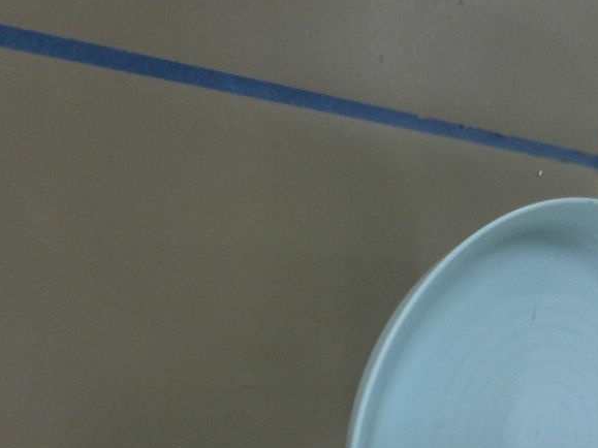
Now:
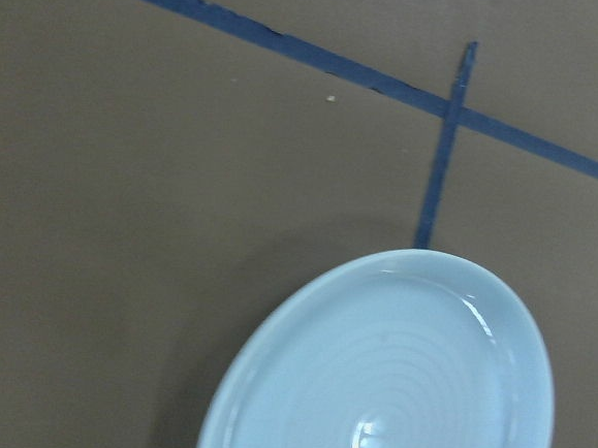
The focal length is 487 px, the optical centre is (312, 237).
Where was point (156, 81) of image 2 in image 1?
[446, 185]
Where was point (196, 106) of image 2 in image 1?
[469, 197]
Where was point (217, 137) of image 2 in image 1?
[482, 215]
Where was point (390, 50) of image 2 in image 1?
[567, 130]
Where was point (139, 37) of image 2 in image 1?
[434, 159]
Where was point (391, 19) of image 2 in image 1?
[565, 109]
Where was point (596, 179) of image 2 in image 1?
out of view
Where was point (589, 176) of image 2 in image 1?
out of view
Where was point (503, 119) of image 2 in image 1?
out of view
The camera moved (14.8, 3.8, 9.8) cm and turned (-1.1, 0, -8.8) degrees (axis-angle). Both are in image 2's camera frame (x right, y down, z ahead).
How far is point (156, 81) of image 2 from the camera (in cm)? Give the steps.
Match in image 1: (446, 185)
Lens distortion: small
Corrected for the turn = (446, 185) rotated by (1.1, 0, 8.8) degrees = (453, 197)
Shift in x = 453 - 156 = 297 px
Pixels from centre = 453 - 312 = 141 px
Depth = (focal length · move right - pixels from centre · move ahead) / shift = (487 · 14.8 - 141 · 9.8) / 297 = (7207.6 - 1381.8) / 297 = 5825.8 / 297 = 19.6 cm
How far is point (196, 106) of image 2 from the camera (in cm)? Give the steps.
Match in image 1: (469, 197)
Lens distortion: small
Corrected for the turn = (469, 197) rotated by (1.1, 0, 8.8) degrees = (474, 212)
Shift in x = 474 - 196 = 278 px
Pixels from centre = 474 - 312 = 162 px
Depth = (focal length · move right - pixels from centre · move ahead) / shift = (487 · 14.8 - 162 · 9.8) / 278 = (7207.6 - 1587.6) / 278 = 5620 / 278 = 20.2 cm
